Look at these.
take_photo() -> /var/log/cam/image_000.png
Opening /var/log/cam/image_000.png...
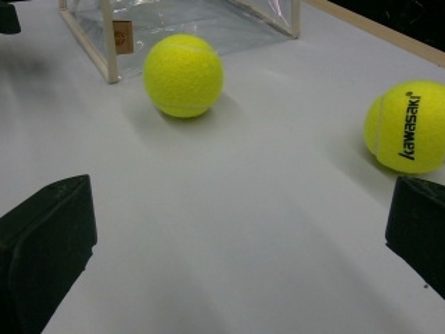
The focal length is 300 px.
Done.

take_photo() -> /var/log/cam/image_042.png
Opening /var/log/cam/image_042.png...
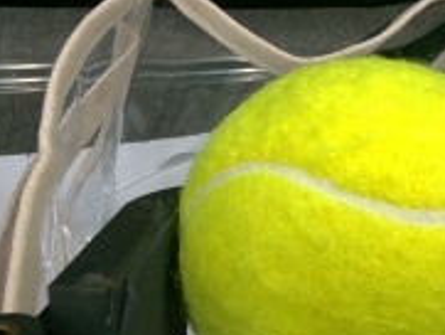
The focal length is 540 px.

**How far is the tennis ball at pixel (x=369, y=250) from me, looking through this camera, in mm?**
65 mm.

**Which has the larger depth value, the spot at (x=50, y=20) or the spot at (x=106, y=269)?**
The spot at (x=50, y=20).

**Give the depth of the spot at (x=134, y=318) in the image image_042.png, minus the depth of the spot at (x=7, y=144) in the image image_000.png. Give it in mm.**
-162 mm.

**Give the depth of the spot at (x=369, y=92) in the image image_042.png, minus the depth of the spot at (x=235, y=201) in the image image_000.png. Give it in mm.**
-135 mm.

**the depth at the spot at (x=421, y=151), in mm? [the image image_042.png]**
69 mm.

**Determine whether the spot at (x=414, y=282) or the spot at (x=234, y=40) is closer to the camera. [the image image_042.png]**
The spot at (x=414, y=282).

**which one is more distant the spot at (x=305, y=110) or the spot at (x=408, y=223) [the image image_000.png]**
The spot at (x=305, y=110).

